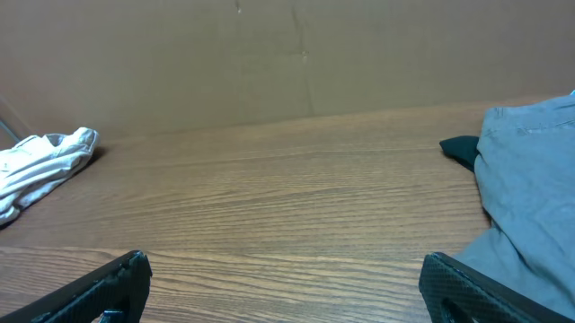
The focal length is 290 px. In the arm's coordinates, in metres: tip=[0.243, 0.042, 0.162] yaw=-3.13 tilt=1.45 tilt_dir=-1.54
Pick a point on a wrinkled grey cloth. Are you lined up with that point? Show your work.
Wrinkled grey cloth: pixel (522, 252)
Going straight down, the gripper lands: below the image
Gap right in the image ≈ 0.175 m
Gap up in the image ≈ 0.106 m
Image right, in the arm's axes = (cos(yaw), sin(yaw)) = (cos(-3.13), sin(-3.13)) = (-1.000, -0.012)
Image up, in the arm's axes = (-sin(yaw), cos(yaw)) = (0.012, -1.000)
Move = gap right · image right + gap up · image up = 0.175 · (-1.000, -0.012) + 0.106 · (0.012, -1.000) = (-0.174, -0.108) m
New position = tip + move = (0.243, 0.042) + (-0.174, -0.108) = (0.069, -0.066) m
Length of the move = √((-0.174)² + (-0.108)²) = 0.205 m
Lined up (within 0.02 m)? 0.205 ≥ 0.02, so no
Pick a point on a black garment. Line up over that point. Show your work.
Black garment: pixel (460, 146)
Going straight down, the gripper lands: below the image
Gap right in the image ≈ 0.214 m
Gap up in the image ≈ 0.289 m
Image right, in the arm's axes = (cos(yaw), sin(yaw)) = (cos(-3.13), sin(-3.13)) = (-1.000, -0.012)
Image up, in the arm's axes = (-sin(yaw), cos(yaw)) = (0.012, -1.000)
Move = gap right · image right + gap up · image up = 0.214 · (-1.000, -0.012) + 0.289 · (0.012, -1.000) = (-0.211, -0.292) m
New position = tip + move = (0.243, 0.042) + (-0.211, -0.292) = (0.032, -0.250) m
Length of the move = √((-0.211)² + (-0.292)²) = 0.360 m
Already lined up (within 0.02 m)? 0.360 ≥ 0.02, so no
